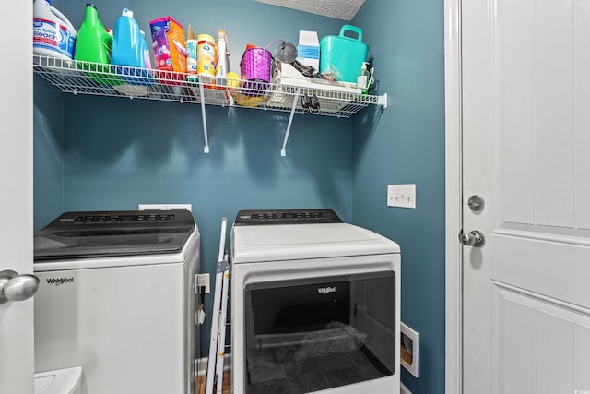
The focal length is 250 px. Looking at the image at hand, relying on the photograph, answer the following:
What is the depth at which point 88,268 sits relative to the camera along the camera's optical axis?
31.1 inches

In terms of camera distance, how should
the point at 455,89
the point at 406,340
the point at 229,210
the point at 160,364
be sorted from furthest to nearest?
the point at 229,210 → the point at 406,340 → the point at 455,89 → the point at 160,364

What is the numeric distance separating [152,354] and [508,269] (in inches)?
50.2

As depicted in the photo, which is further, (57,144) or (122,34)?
(57,144)

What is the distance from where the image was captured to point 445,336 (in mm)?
1107

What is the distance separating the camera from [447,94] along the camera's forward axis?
3.55 feet

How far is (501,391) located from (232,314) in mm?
1033

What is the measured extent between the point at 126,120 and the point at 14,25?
3.47 feet

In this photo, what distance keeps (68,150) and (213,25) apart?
1.18 meters

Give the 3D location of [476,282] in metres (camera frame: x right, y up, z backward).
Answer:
(0.74, -0.35, -1.01)

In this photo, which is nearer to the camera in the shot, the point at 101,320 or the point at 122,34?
the point at 101,320

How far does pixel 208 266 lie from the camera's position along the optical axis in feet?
5.50

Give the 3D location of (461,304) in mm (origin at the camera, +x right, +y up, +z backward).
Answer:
(710, -460, -1060)

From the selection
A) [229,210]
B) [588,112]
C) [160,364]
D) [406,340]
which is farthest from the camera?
[229,210]

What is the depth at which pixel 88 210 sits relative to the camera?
1487mm

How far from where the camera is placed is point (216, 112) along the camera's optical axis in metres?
1.68

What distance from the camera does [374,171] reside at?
165cm

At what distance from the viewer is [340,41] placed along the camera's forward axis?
150 centimetres

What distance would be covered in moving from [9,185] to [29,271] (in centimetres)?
22

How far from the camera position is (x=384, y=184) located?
5.06ft

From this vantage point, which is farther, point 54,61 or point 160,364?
point 54,61

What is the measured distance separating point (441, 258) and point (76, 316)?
4.63 feet

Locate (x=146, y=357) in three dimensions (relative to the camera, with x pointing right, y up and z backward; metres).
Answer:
(-0.49, -0.53, -0.82)
